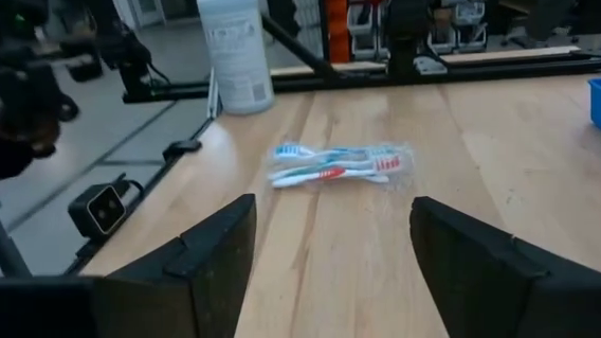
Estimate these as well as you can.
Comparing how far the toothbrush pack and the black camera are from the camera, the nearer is the black camera.
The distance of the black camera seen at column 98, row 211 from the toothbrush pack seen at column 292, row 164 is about 22.4 centimeters.
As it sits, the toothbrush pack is 2.7 centimeters tall.
